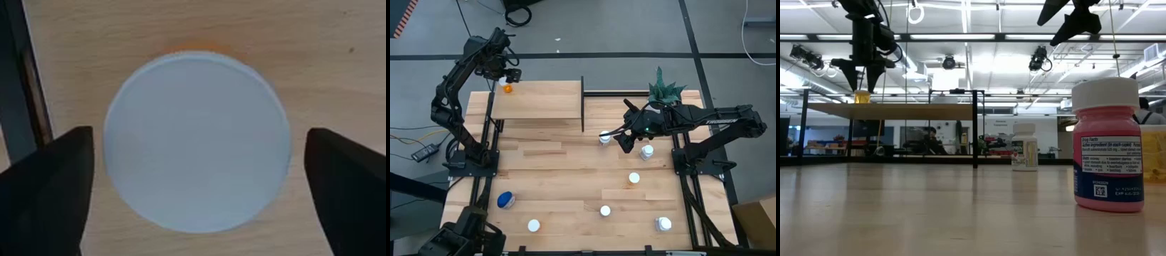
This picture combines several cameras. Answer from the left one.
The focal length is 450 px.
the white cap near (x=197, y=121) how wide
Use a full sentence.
The span of the white cap near (x=197, y=121) from edge to edge is 4.1 cm.
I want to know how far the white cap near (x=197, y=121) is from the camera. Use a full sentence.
The camera is separated from the white cap near (x=197, y=121) by 9.7 cm.
